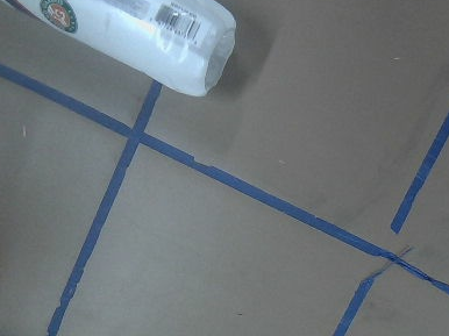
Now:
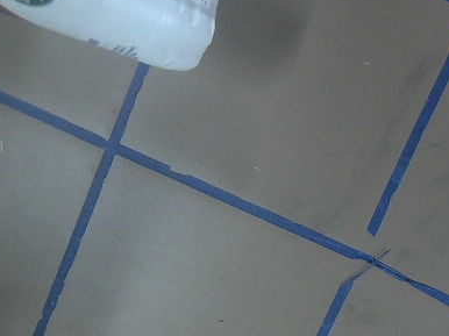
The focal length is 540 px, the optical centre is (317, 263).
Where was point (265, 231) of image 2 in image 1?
[287, 226]
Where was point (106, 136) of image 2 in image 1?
[130, 124]
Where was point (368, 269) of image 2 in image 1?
[389, 266]
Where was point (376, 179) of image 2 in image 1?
[401, 176]
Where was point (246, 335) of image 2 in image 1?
[264, 329]
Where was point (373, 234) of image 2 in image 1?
[396, 232]
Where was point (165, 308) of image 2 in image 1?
[184, 300]
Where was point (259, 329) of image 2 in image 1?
[278, 324]
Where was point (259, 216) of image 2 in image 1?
[282, 210]
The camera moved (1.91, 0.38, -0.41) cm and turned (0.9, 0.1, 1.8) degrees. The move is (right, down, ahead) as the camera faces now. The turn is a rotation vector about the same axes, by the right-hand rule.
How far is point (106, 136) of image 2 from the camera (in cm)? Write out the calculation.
Match in image 1: (130, 124)
Lens distortion: small
Without the rotation = (130, 124) rotated by (-0.9, -0.1, -1.8) degrees = (126, 139)
Disparity in x = 126 - 106 = 20 px
Pixels from centre = 126 - 317 = -191 px
Depth = (focal length * move right - pixels from centre * move ahead) / disparity = (540 * 1.91 - (-191) * (-0.41)) / 20 = (1031.4 - 78.31) / 20 = 953.09 / 20 = 47.7 cm
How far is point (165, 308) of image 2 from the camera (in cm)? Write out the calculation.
Match in image 1: (184, 300)
Lens distortion: small
Without the rotation = (184, 300) rotated by (-0.9, -0.1, -1.8) degrees = (184, 313)
Disparity in x = 184 - 165 = 19 px
Pixels from centre = 184 - 317 = -133 px
Depth = (focal length * move right - pixels from centre * move ahead) / disparity = (540 * 1.91 - (-133) * (-0.41)) / 19 = (1031.4 - 54.53) / 19 = 976.87 / 19 = 51.4 cm
